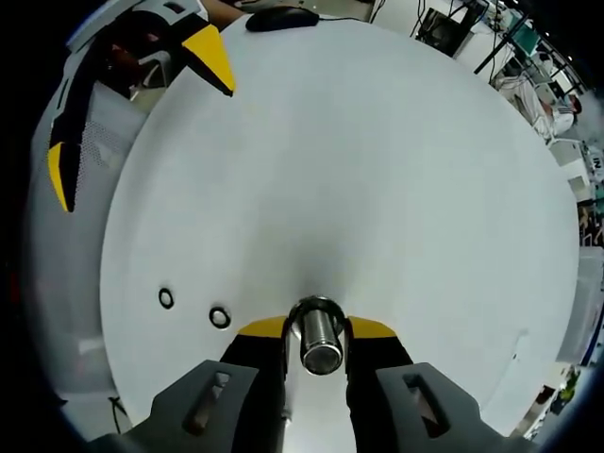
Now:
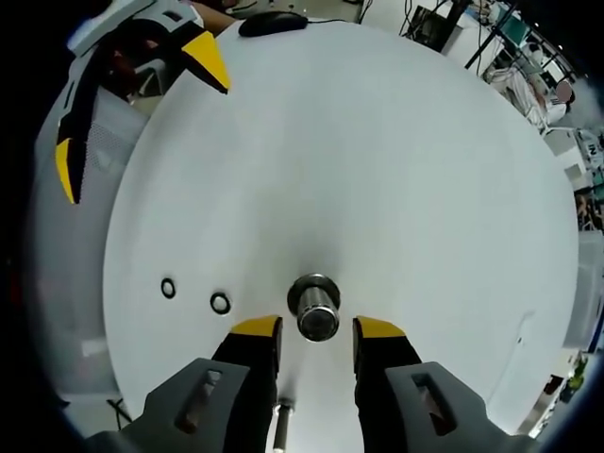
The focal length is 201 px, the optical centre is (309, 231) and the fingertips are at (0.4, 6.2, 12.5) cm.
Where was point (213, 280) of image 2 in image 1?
[212, 292]
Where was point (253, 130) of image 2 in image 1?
[257, 135]
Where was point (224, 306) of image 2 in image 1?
[223, 320]
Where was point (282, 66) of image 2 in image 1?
[291, 64]
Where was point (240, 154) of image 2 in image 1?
[242, 160]
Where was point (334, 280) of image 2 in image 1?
[337, 301]
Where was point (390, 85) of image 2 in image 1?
[401, 90]
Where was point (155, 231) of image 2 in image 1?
[152, 237]
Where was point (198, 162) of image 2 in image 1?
[198, 167]
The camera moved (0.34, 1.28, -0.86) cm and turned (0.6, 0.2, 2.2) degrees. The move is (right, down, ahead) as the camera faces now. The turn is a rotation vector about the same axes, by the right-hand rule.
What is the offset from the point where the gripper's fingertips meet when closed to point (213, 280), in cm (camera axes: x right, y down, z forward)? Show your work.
In image 1: (212, 292)
Lens distortion: too large to triangulate
Depth by eye ~ 14.3 cm
Right of the camera ~ -7.6 cm
Down from the camera ~ 4.0 cm
Offset = (right, down, depth) - fingertips = (-7.6, 4.0, 14.3) - (0.4, 6.2, 12.5) = (-8.0, -2.2, 1.8) cm
If I closed now, would that point be between the fingertips? no
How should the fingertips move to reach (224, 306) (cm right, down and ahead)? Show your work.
In image 1: (223, 320)
Lens distortion: too large to triangulate
Depth by eye ~ 14.0 cm
Right of the camera ~ -6.7 cm
Down from the camera ~ 6.0 cm
Offset = (right, down, depth) - fingertips = (-6.7, 6.0, 14.0) - (0.4, 6.2, 12.5) = (-7.1, -0.2, 1.5) cm
If I closed now, would that point be between the fingertips? no
